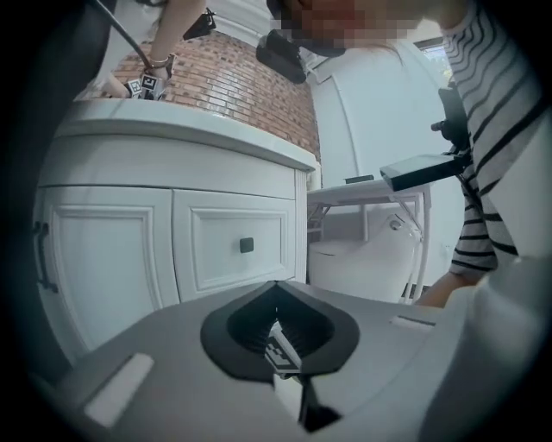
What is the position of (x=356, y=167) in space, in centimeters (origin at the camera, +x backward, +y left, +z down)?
(-103.0, -72.6, -47.0)

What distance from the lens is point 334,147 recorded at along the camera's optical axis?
116.8 centimetres

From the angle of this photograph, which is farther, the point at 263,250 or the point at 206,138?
the point at 263,250

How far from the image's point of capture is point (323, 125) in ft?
4.041

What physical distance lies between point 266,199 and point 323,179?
115.2 cm

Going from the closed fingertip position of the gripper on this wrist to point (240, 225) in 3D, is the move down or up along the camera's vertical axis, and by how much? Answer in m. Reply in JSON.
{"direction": "up", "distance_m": 0.041}

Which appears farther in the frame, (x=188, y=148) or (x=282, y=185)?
(x=282, y=185)

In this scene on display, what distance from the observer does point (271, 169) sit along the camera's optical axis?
0.998ft

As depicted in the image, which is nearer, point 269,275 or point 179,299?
point 179,299

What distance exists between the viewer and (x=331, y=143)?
1184 mm

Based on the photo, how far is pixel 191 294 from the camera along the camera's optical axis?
195 mm

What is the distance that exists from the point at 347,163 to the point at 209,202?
1.277m

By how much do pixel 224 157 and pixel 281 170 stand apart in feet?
0.485

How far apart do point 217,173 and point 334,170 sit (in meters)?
1.240

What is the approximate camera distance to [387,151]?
843 millimetres

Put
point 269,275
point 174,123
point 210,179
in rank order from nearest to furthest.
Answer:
point 174,123 < point 210,179 < point 269,275

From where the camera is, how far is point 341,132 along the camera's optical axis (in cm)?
110.3

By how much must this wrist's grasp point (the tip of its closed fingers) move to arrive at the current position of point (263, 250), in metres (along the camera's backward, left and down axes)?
(-0.185, 0.038, 0.019)

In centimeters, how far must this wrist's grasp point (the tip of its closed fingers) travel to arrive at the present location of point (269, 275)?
21.0

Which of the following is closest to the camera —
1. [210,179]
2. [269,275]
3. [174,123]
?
[174,123]

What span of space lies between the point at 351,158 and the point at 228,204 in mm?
1260

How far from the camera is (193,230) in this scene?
0.203 m

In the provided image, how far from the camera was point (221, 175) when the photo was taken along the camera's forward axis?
0.758ft

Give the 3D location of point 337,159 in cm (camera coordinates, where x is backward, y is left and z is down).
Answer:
(-115.4, -60.4, -59.7)

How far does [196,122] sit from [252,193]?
17.2cm

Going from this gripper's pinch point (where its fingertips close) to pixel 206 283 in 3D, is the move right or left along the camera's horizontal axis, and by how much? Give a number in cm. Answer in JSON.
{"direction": "left", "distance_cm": 14.0}

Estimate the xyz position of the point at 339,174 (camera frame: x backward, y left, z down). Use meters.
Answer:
(-1.151, -0.605, -0.432)
